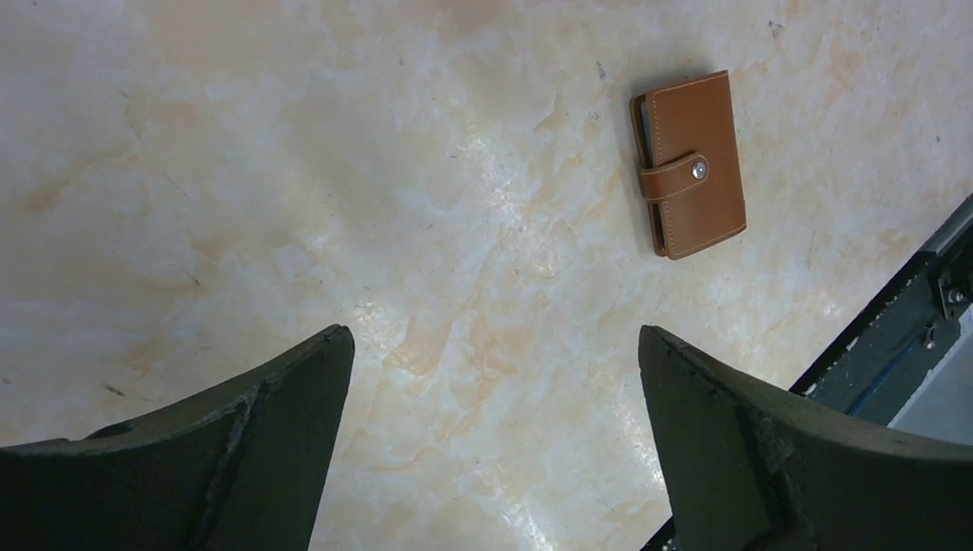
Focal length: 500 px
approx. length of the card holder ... 10.3 cm
